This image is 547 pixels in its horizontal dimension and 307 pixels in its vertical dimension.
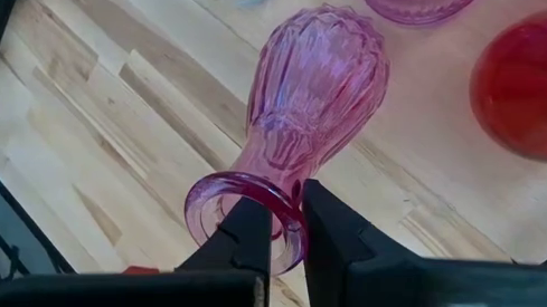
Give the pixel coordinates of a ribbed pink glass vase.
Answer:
[314,102]

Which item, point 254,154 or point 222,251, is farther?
point 254,154

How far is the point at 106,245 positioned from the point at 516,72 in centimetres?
54.0

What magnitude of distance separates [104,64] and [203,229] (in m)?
0.429

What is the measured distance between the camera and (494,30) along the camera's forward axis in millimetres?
190

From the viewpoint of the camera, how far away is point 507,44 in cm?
16.3

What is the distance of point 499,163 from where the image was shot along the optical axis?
202 mm

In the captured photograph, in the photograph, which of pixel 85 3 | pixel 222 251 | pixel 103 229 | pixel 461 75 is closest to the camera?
pixel 222 251

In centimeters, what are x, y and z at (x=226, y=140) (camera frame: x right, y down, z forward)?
(-5.6, -1.6, 42.5)

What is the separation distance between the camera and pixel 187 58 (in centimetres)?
42.1

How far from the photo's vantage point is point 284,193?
0.105 metres

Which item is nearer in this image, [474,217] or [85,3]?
[474,217]

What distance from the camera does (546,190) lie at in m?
0.198

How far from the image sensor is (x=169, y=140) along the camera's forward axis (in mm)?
453

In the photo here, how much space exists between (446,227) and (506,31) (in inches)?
9.25

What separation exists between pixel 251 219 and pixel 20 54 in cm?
60.5

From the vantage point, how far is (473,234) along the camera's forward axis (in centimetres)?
35.4

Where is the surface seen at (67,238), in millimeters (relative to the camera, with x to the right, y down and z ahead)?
(-328, 135, 559)
